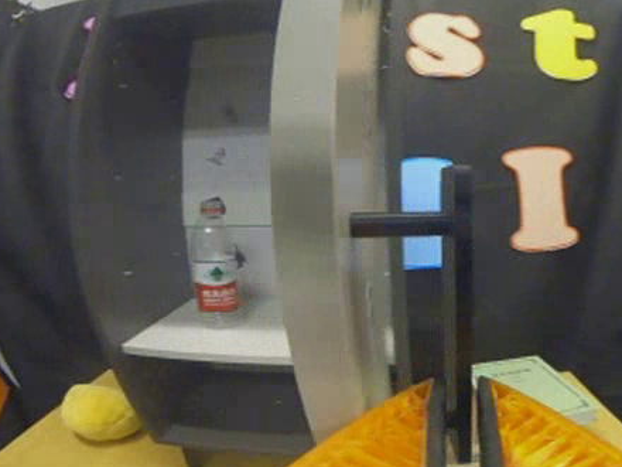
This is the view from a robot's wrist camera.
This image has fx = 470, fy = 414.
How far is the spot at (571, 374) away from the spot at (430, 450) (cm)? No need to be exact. ~109 cm
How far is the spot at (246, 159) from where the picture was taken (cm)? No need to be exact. Approximately 67 cm.
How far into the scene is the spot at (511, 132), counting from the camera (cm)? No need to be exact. Roughly 89 cm from the viewpoint.
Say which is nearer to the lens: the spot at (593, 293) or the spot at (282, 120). The spot at (282, 120), by the look of it.
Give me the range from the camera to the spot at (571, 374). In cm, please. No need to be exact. It's 93 cm away.
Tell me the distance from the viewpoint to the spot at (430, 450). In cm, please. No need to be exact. The spot at (430, 450) sits about 9 cm away.
